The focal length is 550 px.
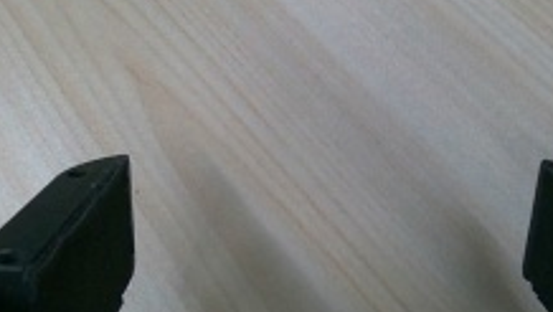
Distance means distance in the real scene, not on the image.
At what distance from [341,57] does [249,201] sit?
0.042m

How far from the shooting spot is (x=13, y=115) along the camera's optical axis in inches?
5.49

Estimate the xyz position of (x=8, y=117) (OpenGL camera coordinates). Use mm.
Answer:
(-68, 10, -139)

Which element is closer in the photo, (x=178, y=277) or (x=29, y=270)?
(x=29, y=270)

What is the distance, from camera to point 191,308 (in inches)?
4.91

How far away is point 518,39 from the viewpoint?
0.133 meters

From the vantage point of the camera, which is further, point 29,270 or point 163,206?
point 163,206

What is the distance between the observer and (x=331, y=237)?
12.6cm

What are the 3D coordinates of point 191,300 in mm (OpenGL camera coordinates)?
(-19, -33, -125)

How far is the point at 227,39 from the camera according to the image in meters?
0.139

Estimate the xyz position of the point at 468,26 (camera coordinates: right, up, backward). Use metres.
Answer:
(0.047, 0.032, -0.135)

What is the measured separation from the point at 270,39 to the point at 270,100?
16 millimetres

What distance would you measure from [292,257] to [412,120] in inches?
1.65

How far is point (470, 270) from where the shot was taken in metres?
0.121

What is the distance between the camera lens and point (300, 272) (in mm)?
124

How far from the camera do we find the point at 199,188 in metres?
0.129

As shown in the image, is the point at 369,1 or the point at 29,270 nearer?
the point at 29,270

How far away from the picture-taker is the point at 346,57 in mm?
134

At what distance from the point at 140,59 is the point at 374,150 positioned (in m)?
0.063

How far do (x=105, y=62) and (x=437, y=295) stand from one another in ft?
0.321

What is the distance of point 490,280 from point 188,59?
0.287 feet
